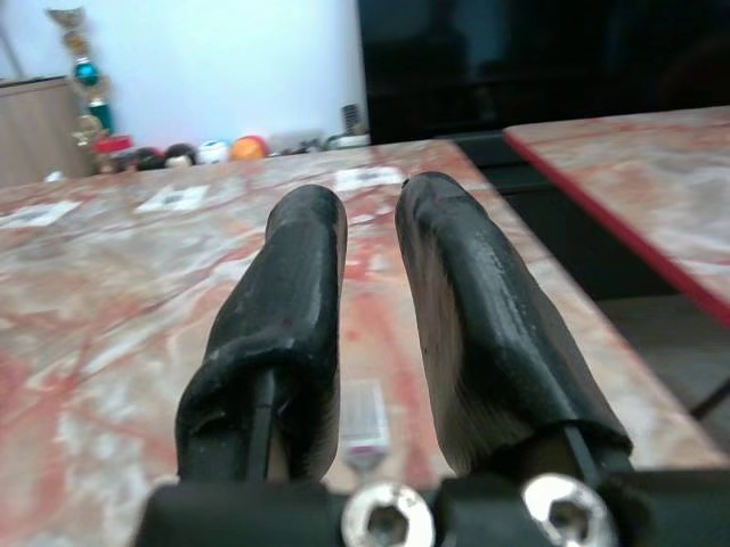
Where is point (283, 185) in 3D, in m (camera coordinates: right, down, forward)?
(-0.119, -0.123, 0.693)

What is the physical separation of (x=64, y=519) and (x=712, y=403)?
3.335 ft

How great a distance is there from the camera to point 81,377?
31.5cm

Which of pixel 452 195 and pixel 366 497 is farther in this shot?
pixel 452 195

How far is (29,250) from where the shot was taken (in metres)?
0.557

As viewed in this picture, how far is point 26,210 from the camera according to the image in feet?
2.379

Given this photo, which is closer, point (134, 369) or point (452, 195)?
point (452, 195)

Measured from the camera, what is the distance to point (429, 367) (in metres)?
0.086

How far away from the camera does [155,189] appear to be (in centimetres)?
75.5

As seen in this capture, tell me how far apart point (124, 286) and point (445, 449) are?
42.6cm

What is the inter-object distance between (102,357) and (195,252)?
0.175 meters

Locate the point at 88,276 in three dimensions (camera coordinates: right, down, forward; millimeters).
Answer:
(-280, 10, 467)

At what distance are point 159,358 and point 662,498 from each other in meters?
0.329

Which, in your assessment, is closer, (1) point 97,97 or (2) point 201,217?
(2) point 201,217

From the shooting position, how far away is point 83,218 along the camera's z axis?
653 millimetres

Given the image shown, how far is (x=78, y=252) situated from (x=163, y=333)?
10.16 inches

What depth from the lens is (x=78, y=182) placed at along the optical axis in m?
0.854

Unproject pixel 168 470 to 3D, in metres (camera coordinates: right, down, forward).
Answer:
(-0.101, 0.106, 0.237)

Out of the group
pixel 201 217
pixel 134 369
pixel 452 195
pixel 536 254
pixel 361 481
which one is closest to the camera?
pixel 452 195

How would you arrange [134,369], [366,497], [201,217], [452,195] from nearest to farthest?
[366,497] < [452,195] < [134,369] < [201,217]

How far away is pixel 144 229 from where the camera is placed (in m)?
0.578

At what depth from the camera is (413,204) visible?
8.9 centimetres

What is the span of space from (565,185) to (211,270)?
16.61 inches
